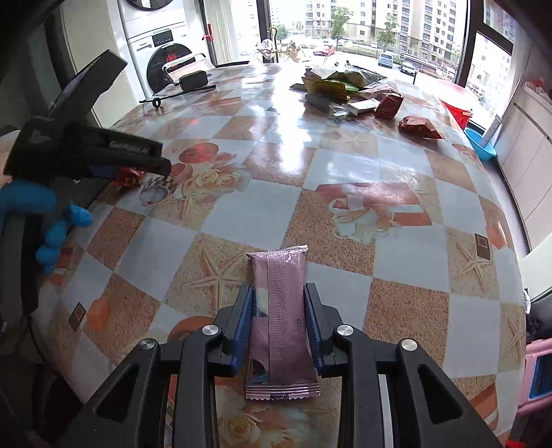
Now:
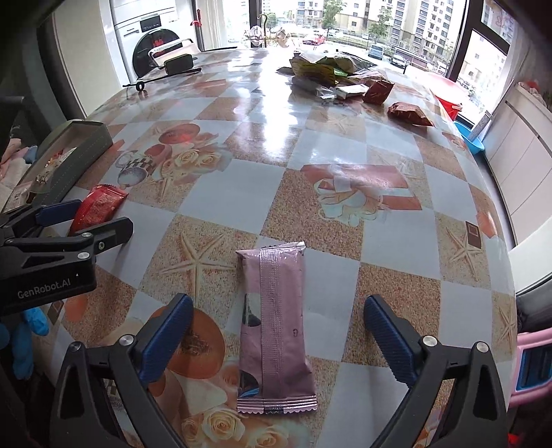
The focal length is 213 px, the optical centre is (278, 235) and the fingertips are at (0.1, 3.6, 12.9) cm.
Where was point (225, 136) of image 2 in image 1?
[243, 156]
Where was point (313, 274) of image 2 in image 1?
[328, 290]
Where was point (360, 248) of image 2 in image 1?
[372, 264]
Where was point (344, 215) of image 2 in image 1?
[357, 233]
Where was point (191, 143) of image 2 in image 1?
[210, 162]
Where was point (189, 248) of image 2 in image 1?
[211, 265]
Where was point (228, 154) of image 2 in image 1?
[247, 174]
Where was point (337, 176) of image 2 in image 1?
[351, 195]
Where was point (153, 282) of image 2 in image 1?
[177, 295]
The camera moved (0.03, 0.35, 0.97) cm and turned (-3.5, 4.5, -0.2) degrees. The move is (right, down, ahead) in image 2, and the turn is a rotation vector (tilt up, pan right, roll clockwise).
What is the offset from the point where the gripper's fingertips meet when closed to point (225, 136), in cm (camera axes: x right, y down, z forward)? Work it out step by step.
In image 1: (243, 156)
Lens distortion: too large to triangulate
Depth by eye ≈ 18.8 cm
Right of the camera ≈ -5.1 cm
Down from the camera ≈ -9.7 cm
From the fingertips = (right, down, depth) − fingertips = (-5.1, -9.7, 18.8) − (0.1, 3.6, 12.9) = (-5.2, -13.3, 5.9) cm
Would the fingertips close on that exact spot? no
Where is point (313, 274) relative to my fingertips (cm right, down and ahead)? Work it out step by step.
In image 1: (328, 290)
Lens distortion: small
Without the rotation = (328, 290) rotated by (3.5, -4.5, 0.2) degrees = (310, 276)
Parallax in x = 310 − 313 = -3 px, too small to triangulate
Depth by eye ≈ 12.2 cm
Right of the camera = (x − centre x) × depth / focal length = (313 − 278) × 12.2 / 213 = 2.0 cm
Down from the camera = (y − centre y) × depth / focal length = (274 − 235) × 12.2 / 213 = 2.2 cm
From the fingertips = (right, down, depth) − fingertips = (2.0, 2.2, 12.2) − (0.1, 3.6, 12.9) = (1.9, -1.4, -0.7) cm
Would the fingertips close on that exact spot? maybe
